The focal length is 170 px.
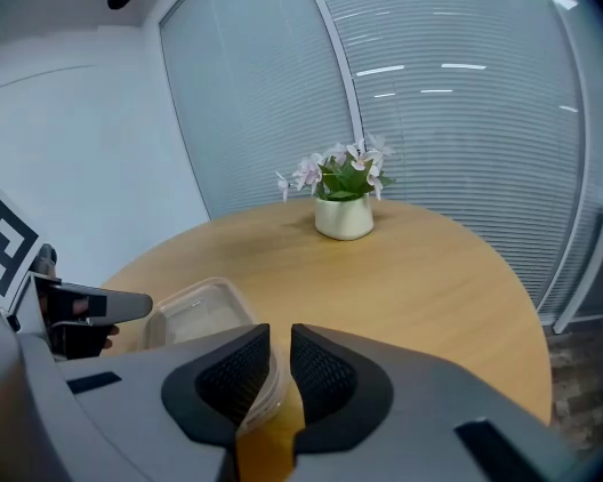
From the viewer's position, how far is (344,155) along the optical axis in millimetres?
314

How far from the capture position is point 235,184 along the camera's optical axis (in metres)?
0.911

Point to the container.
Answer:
[193, 308]

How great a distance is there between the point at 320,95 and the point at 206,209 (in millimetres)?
992

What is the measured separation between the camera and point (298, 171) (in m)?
0.349

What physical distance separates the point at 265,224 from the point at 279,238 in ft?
0.434

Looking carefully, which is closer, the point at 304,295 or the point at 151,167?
the point at 304,295

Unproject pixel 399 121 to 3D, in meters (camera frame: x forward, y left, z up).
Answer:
(0.515, -0.363, 0.427)

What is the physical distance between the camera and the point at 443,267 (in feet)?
0.695

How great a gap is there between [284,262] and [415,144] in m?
0.637

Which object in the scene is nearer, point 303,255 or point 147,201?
point 303,255

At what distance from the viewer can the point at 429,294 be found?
182 mm

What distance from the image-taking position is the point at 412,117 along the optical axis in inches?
19.22

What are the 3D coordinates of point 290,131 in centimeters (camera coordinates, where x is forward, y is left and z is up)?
(67.4, 3.9, 47.4)

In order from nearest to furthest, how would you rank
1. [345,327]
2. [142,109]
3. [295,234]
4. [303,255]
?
[345,327] < [303,255] < [295,234] < [142,109]

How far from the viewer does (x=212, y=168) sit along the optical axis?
0.913 meters

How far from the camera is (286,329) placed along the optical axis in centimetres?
18.0

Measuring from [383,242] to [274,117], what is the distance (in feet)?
2.326
